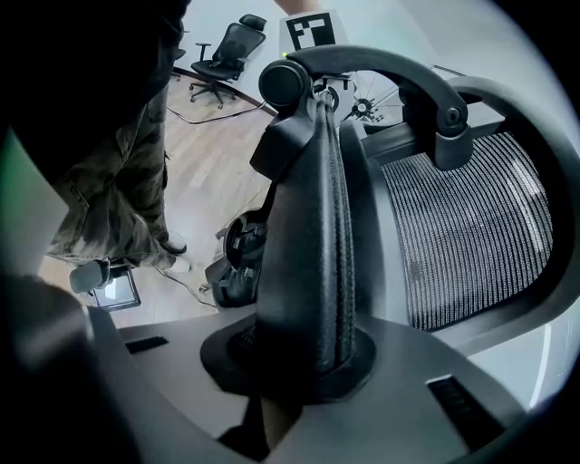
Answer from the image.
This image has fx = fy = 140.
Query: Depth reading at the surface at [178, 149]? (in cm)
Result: 89
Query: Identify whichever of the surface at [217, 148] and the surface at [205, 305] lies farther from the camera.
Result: surface at [217, 148]
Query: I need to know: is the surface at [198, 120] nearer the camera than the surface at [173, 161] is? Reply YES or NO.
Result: NO
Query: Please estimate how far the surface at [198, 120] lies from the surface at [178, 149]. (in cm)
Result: 51
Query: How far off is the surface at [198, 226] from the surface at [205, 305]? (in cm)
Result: 56
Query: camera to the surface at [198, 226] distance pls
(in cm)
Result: 87
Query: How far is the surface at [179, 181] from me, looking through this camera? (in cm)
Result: 86
